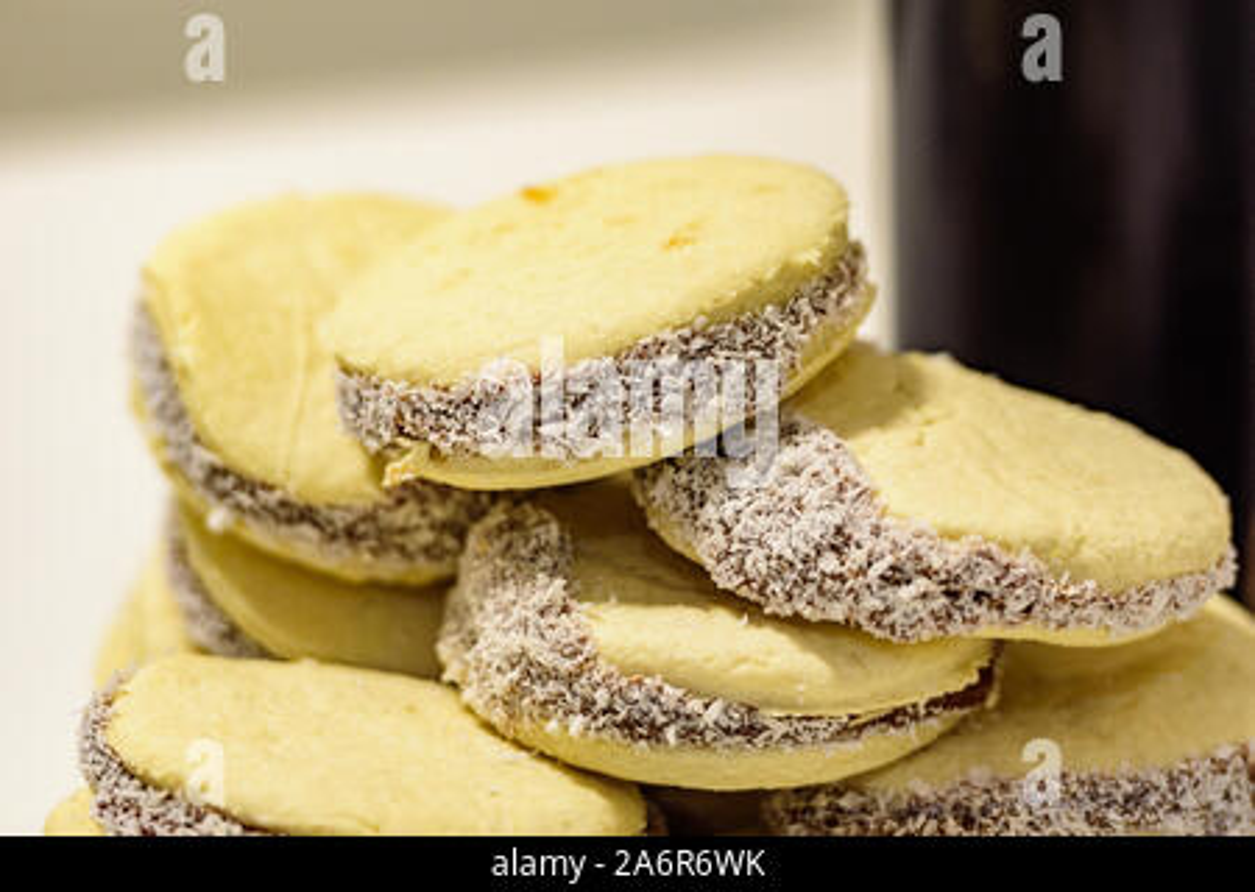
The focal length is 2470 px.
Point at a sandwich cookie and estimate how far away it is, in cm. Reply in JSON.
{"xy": [949, 511], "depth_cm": 23.7}
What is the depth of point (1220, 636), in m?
0.269
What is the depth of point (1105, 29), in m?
0.306
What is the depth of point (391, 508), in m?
0.266
